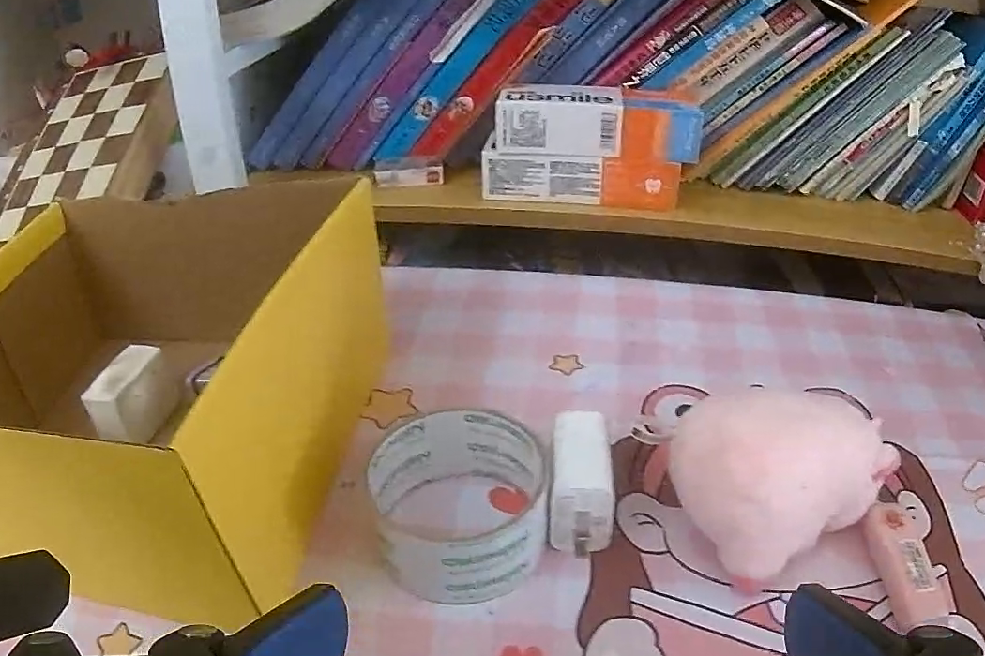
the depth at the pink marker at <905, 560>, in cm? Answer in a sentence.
Relative to the camera, the pink marker at <905, 560> sits at a depth of 30.2 centimeters.
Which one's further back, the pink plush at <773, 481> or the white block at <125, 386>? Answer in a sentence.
Out of the pink plush at <773, 481> and the white block at <125, 386>, the one further from the camera is the white block.
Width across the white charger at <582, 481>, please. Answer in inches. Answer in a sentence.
The breadth of the white charger at <582, 481> is about 1.1 inches.
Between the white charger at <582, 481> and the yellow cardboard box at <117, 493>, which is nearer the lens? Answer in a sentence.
Comparing how far the yellow cardboard box at <117, 493> and the white charger at <582, 481> are from the camera, the nearer is the yellow cardboard box.
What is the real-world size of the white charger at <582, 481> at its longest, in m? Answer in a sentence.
Taking its longest dimension, the white charger at <582, 481> measures about 0.068 meters.
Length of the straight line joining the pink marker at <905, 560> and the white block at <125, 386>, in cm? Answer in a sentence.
The distance of the pink marker at <905, 560> from the white block at <125, 386> is about 42.7 centimeters.
